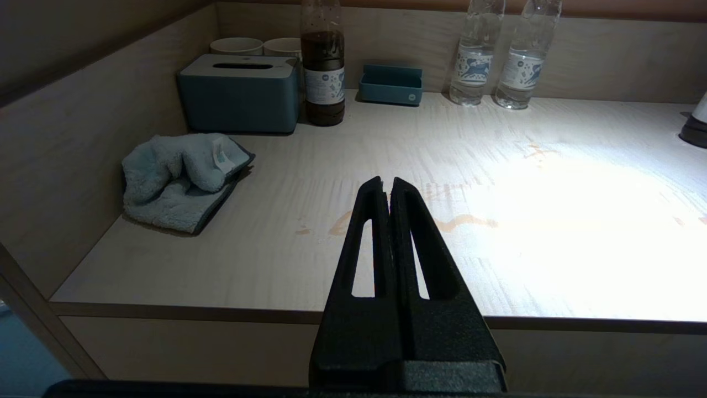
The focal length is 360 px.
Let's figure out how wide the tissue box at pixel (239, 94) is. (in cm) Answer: 16.4 centimeters
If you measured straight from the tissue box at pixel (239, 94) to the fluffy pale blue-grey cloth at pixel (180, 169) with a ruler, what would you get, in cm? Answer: 15.7 centimeters
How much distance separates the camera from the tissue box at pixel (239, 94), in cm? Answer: 50.3 centimeters
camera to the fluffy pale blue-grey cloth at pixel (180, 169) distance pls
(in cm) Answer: 40.1 centimeters
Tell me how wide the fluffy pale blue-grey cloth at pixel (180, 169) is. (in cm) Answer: 11.2 centimeters
